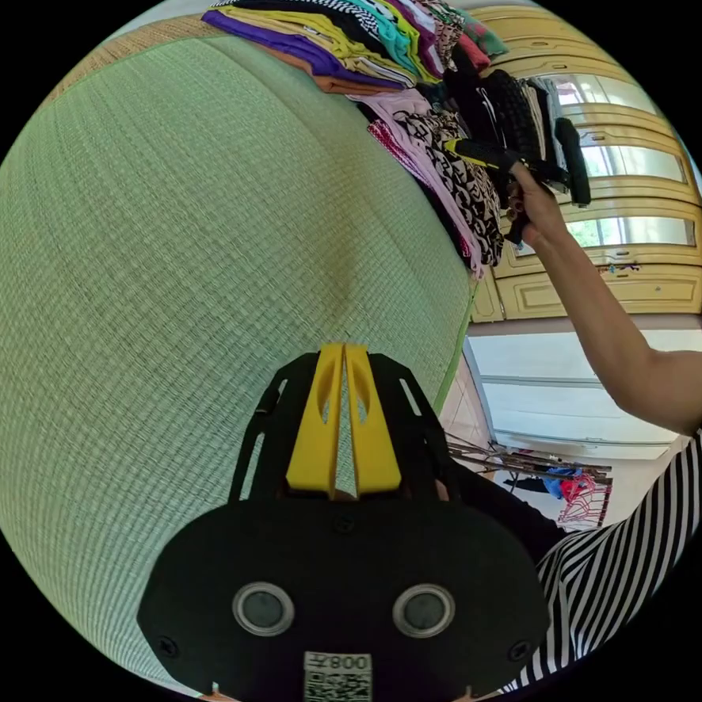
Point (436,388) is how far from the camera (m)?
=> 0.252 metres
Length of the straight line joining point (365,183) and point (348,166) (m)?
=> 0.027 metres
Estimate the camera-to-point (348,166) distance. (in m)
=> 0.193 metres
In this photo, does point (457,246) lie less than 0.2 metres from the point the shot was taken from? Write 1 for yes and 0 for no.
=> 0
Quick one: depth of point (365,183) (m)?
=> 0.207 metres
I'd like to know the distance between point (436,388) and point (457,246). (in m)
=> 0.236 metres
